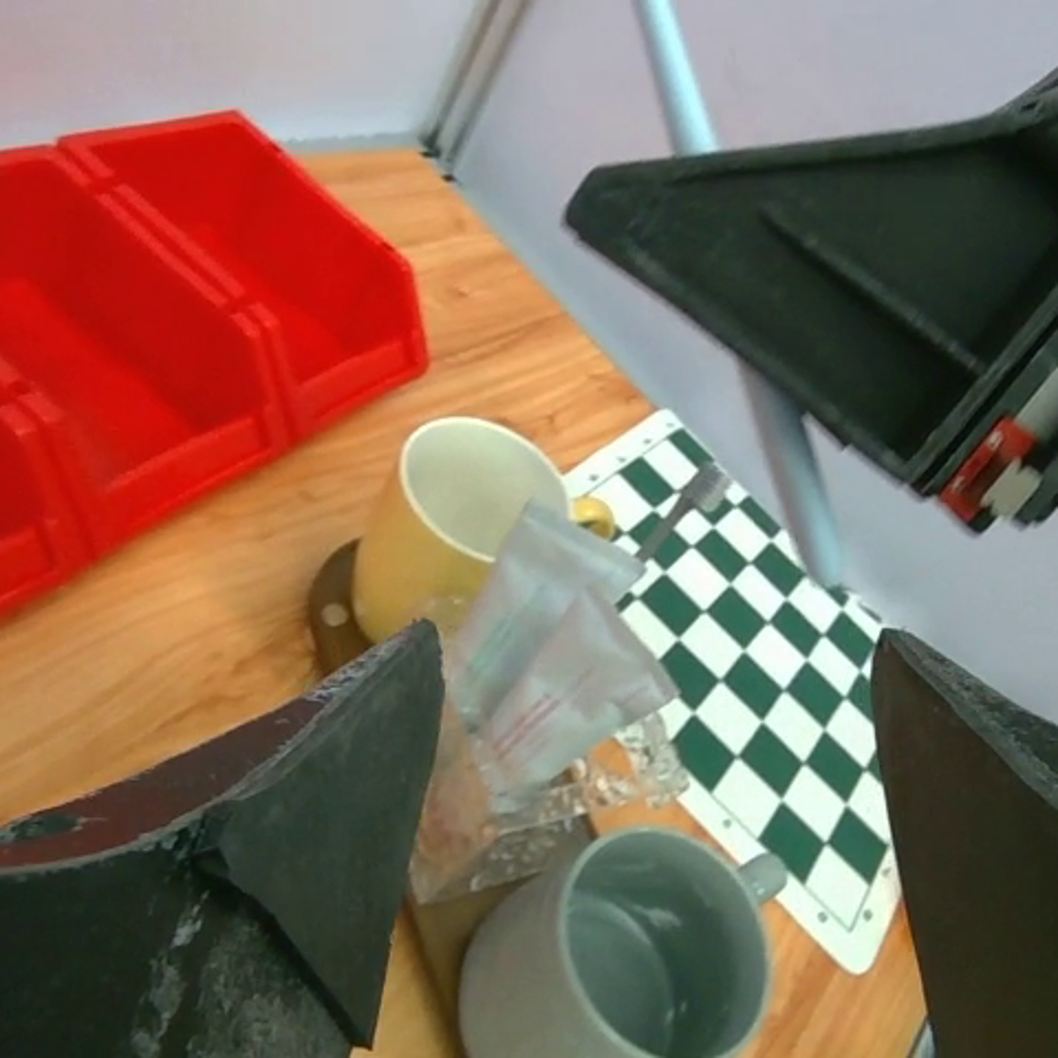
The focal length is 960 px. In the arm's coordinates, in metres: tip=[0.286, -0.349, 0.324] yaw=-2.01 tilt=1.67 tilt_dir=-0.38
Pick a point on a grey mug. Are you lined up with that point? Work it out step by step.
Grey mug: pixel (618, 957)
Going straight down, the gripper lands: below the picture
Error right in the picture ≈ 0.137 m
Error up in the picture ≈ 0.071 m
Picture right, in the arm's axes = (cos(yaw), sin(yaw)) = (cos(-2.01), sin(-2.01)) = (-0.425, -0.905)
Picture up, in the arm's axes = (-sin(yaw), cos(yaw)) = (0.905, -0.425)
Move = error right × picture right + error up × picture up = 0.137 × (-0.425, -0.905) + 0.071 × (0.905, -0.425) = (0.006, -0.154) m
Goal = tip + move = (0.286, -0.349) + (0.006, -0.154) = (0.292, -0.503) m
Distance to move = √(0.006² + (-0.154)²) = 0.154 m
Lined up (within 0.02 m)? 0.154 ≥ 0.02, so no
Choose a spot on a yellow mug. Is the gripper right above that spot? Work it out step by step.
Yellow mug: pixel (474, 472)
Going straight down, the gripper lands: below the picture
Error right in the picture ≈ 0.012 m
Error up in the picture ≈ 0.243 m
Picture right, in the arm's axes = (cos(yaw), sin(yaw)) = (cos(-2.01), sin(-2.01)) = (-0.425, -0.905)
Picture up, in the arm's axes = (-sin(yaw), cos(yaw)) = (0.905, -0.425)
Move = error right × picture right + error up × picture up = 0.012 × (-0.425, -0.905) + 0.243 × (0.905, -0.425) = (0.215, -0.114) m
Goal = tip + move = (0.286, -0.349) + (0.215, -0.114) = (0.501, -0.463) m
Distance to move = √(0.215² + (-0.114)²) = 0.243 m
Lined up (within 0.02 m)? 0.243 ≥ 0.02, so no
